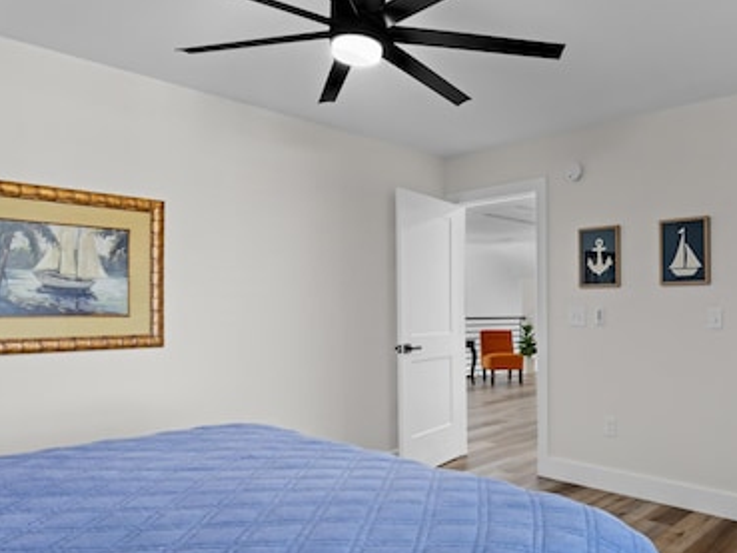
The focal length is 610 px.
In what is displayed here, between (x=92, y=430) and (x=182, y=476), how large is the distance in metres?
1.64

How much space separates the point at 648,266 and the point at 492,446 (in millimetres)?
2207

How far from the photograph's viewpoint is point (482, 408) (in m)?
6.89

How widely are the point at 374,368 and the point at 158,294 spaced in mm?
1507

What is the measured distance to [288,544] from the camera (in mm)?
1183

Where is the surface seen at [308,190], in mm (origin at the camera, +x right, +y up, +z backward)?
(-352, 539, -4035)

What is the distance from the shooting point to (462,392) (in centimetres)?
470

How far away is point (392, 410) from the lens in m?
4.32

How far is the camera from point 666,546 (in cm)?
275

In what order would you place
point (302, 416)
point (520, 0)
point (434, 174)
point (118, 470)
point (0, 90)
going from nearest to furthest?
1. point (118, 470)
2. point (520, 0)
3. point (0, 90)
4. point (302, 416)
5. point (434, 174)

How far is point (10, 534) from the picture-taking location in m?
1.39

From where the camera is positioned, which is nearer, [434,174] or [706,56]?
[706,56]

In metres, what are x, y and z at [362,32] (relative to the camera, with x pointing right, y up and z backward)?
(0.00, 0.75, -1.96)

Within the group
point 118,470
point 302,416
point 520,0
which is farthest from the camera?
point 302,416

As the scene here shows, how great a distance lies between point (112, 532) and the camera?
1354mm

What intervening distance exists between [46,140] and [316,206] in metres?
1.47

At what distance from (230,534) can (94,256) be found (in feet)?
7.59

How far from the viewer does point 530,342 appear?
9.60 meters

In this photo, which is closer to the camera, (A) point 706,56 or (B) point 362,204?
(A) point 706,56

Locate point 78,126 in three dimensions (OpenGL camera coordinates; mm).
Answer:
(-1339, 702, -3229)

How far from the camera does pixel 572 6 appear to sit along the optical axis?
2.35m

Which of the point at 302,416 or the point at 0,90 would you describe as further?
the point at 302,416

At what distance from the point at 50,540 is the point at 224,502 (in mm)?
340
